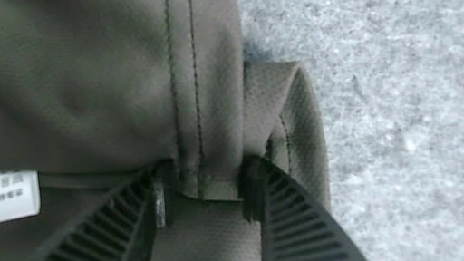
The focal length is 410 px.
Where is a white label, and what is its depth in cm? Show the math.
Location: (8, 196)
Opposite edges: (7, 173), (11, 220)
Apparent size = sqrt((11 - 7)**2 + (220 - 173)**2) = 47 px
Actual size ~ 1.3 cm
Depth = focal length * actual size / apparent size = 410 * 1.3 / 47 = 11.3 cm
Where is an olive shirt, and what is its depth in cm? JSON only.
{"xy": [62, 87], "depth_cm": 11.3}
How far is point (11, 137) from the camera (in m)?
0.12
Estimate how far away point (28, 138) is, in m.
0.12
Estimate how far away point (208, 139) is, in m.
0.11
